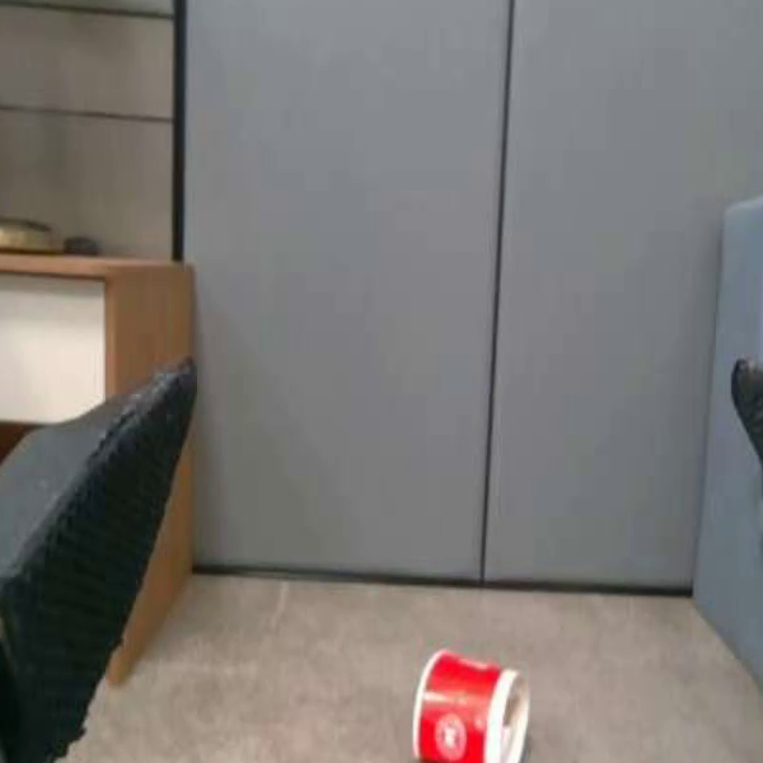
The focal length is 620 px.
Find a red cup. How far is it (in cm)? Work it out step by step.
Pixel: (472, 705)
Opposite edges: (415, 702), (526, 729)
Apparent size = sqrt((526 - 415)^2 + (729 - 702)^2) = 114 px
Real size ≈ 14.4 cm
Distance from the camera = focal length * real size / apparent size = 620 * 14.4 / 114 = 78.3 cm
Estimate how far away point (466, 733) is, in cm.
72.4
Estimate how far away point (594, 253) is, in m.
1.118
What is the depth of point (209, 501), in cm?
116.5
